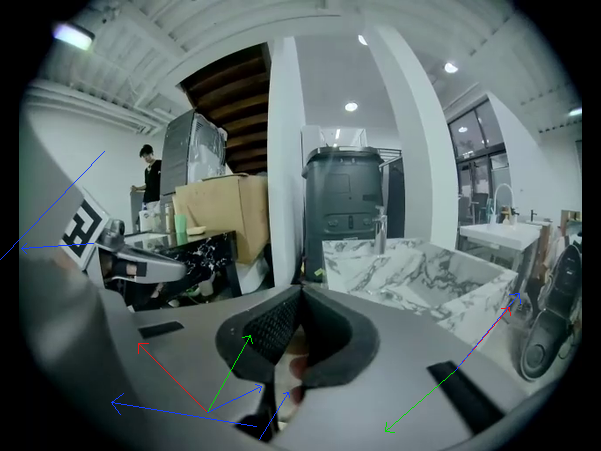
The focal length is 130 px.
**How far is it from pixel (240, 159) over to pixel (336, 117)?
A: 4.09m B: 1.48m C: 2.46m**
A: 4.09m

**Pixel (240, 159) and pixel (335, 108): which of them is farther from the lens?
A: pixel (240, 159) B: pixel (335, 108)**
B: pixel (335, 108)

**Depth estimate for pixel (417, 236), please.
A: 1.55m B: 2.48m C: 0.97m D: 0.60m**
D: 0.60m

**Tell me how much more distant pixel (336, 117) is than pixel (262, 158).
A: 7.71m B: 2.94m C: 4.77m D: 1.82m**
D: 1.82m

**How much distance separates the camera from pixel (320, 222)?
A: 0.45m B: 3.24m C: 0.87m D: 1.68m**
C: 0.87m

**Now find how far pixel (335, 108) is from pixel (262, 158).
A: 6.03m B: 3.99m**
B: 3.99m

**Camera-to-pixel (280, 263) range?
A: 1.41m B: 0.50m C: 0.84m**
C: 0.84m

